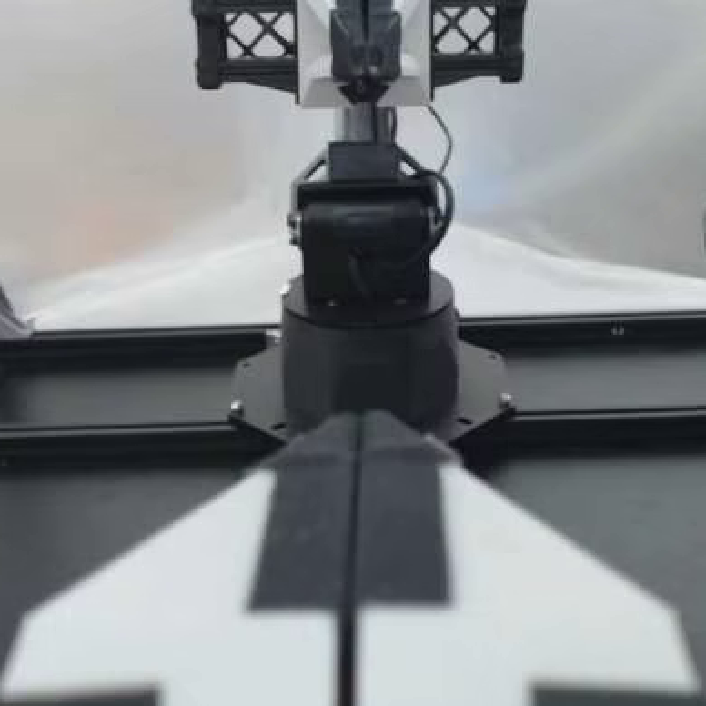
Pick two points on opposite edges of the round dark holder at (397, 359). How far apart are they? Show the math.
True span ≈ 18.7 cm
Edge pixels: (252, 357), (501, 357)
Span in the image = 501 - 252 = 249 px
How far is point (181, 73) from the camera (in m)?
0.90
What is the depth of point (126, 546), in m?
0.71
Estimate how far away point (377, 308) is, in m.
0.76
